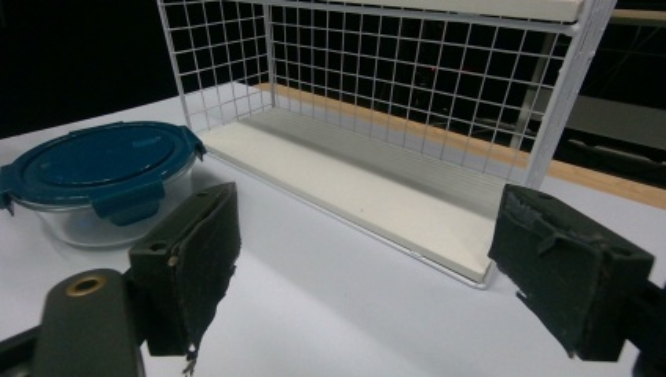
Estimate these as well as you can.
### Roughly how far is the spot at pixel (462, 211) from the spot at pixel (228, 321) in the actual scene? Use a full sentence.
The vector from the spot at pixel (462, 211) to the spot at pixel (228, 321) has a length of 0.230 m.

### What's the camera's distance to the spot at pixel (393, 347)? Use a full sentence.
Relative to the camera, the spot at pixel (393, 347) sits at a depth of 0.226 m.

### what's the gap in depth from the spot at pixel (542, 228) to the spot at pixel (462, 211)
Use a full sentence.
The spot at pixel (462, 211) is more remote from the camera than the spot at pixel (542, 228) by 0.254 m.

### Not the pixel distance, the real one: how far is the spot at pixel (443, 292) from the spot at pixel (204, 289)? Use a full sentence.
As the crow flies, the spot at pixel (443, 292) to the spot at pixel (204, 289) is 0.229 m.

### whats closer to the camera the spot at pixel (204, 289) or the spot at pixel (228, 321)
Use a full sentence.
Checking the spot at pixel (204, 289) against the spot at pixel (228, 321), the one with less depth is the spot at pixel (204, 289).

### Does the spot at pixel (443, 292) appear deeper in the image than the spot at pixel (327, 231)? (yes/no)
No.

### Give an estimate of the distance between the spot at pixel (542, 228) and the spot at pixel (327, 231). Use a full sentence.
A straight line from the spot at pixel (542, 228) to the spot at pixel (327, 231) would be 0.256 m long.

